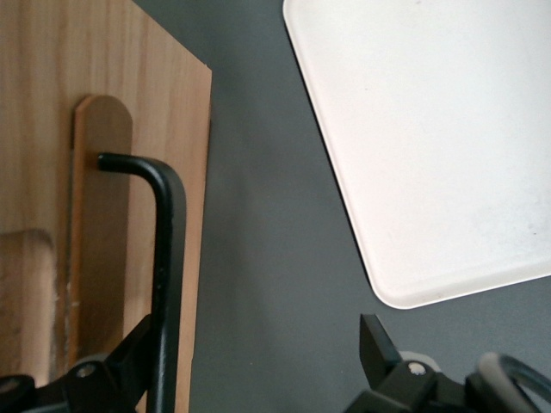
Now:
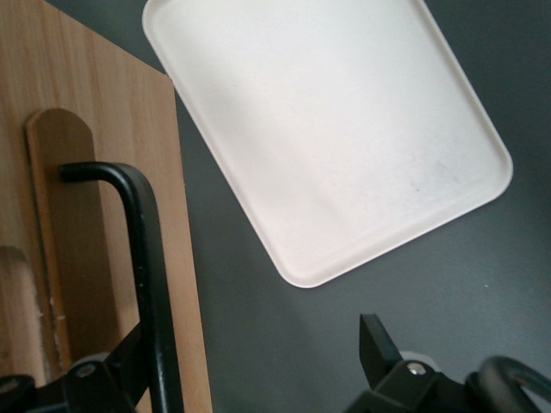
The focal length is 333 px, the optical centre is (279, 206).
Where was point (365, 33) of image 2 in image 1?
[519, 65]
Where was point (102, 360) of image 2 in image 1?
on the gripper
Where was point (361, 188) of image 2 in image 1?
[476, 219]
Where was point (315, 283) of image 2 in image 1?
[407, 305]
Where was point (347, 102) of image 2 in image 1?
[482, 131]
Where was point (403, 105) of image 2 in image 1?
[541, 145]
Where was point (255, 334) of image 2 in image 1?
[328, 344]
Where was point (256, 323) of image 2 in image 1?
[333, 333]
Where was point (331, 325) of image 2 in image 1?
[412, 350]
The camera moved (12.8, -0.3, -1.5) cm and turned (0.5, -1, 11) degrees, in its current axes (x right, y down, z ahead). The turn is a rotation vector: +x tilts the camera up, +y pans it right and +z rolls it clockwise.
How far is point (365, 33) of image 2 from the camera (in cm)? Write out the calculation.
In image 1: (519, 65)
Lens distortion: small
Corrected for the turn = (519, 65) rotated by (-0.5, 1, -11) degrees = (495, 23)
Shift in x = 495 - 365 = 130 px
Pixels from centre = 495 - 279 = 216 px
Depth = (focal length * move right - pixels from centre * move ahead) / shift = (333 * 12.8 - 216 * (-1.5)) / 130 = (4262.4 - (-324)) / 130 = 4586.4 / 130 = 35.3 cm
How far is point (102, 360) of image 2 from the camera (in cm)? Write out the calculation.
In image 1: it moves with the camera, so can't triangulate
Depth ~ 11.0 cm
